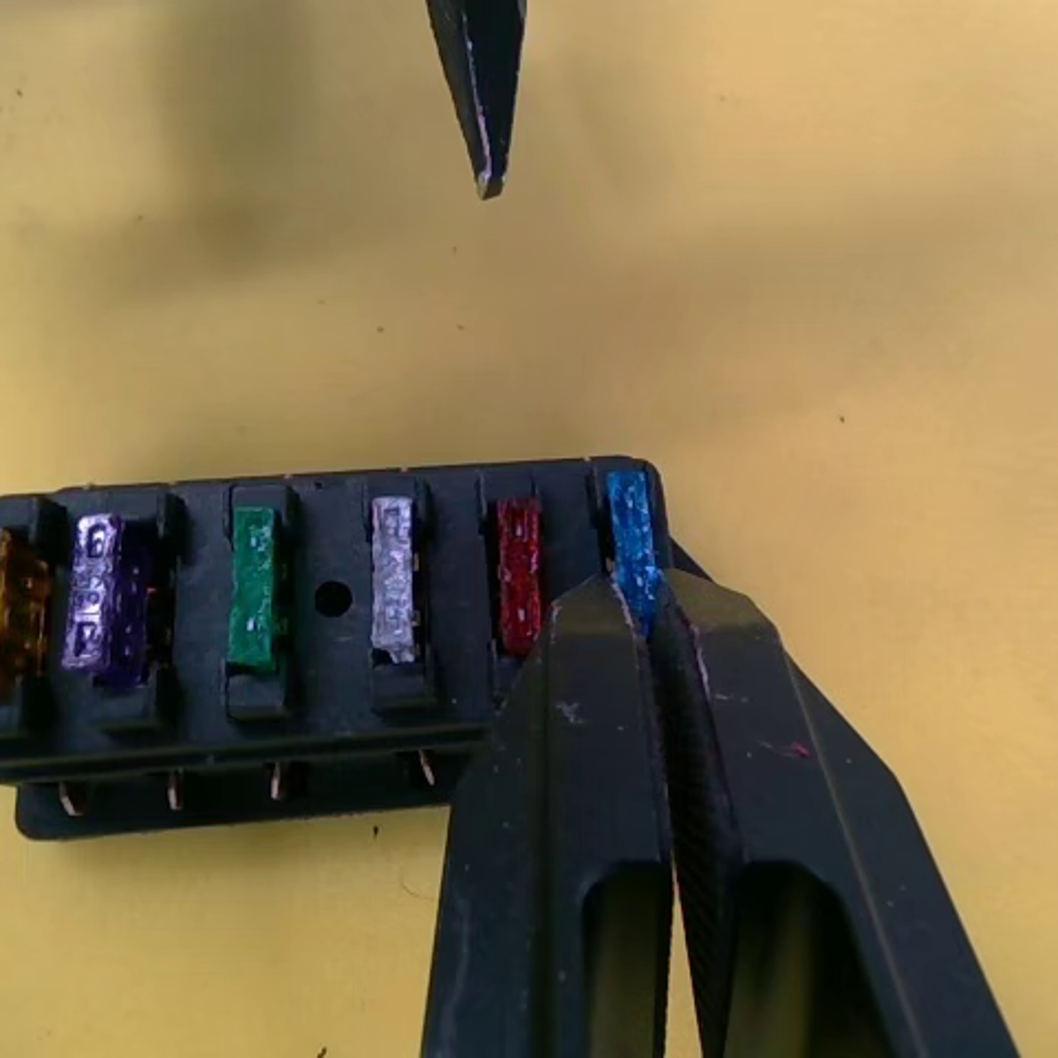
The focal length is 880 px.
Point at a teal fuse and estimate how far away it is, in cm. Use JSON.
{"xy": [256, 611], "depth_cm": 10.5}
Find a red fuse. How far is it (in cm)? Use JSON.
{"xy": [514, 516], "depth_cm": 11.0}
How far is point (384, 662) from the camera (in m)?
0.105
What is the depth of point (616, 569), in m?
0.107
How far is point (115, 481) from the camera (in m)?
0.142
